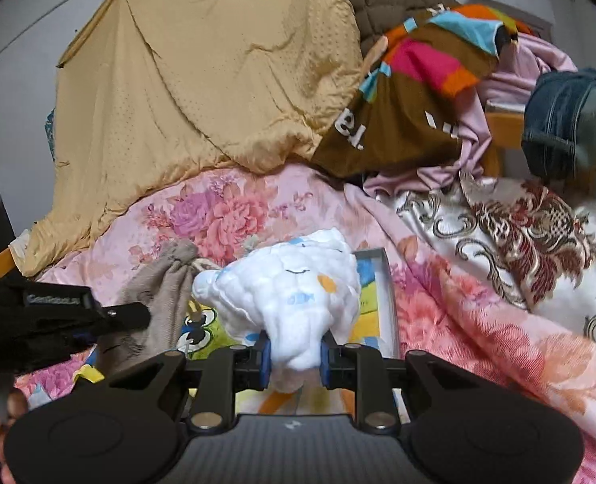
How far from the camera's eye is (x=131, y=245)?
2.003 ft

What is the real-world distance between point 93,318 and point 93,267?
52.2 centimetres

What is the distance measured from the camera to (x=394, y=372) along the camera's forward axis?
3.22 inches

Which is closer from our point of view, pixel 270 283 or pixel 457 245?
pixel 270 283

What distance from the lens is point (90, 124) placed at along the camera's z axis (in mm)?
874

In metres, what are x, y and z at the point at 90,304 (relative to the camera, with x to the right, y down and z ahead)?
(-0.132, 0.037, 0.152)

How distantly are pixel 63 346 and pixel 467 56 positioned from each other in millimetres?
628

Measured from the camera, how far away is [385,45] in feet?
1.796

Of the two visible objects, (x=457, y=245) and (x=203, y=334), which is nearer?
(x=457, y=245)

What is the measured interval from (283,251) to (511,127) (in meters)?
0.446

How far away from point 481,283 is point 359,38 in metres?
0.661

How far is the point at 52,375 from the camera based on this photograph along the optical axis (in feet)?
0.917

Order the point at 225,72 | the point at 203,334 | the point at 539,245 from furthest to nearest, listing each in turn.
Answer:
the point at 225,72, the point at 203,334, the point at 539,245

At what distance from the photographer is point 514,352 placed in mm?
167

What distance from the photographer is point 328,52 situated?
632 mm

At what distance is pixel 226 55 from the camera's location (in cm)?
85.5

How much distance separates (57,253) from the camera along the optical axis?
0.604 meters

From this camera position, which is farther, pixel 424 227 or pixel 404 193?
pixel 404 193

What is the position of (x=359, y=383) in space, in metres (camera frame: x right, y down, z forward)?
(0.016, 0.036, 0.069)

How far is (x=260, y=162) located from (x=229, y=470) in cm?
66.5

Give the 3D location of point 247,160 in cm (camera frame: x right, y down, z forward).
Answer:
(-11.8, -19.1, 67.0)

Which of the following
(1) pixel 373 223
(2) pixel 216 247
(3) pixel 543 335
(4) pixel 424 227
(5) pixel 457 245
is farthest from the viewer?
(2) pixel 216 247

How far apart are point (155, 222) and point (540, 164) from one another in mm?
733
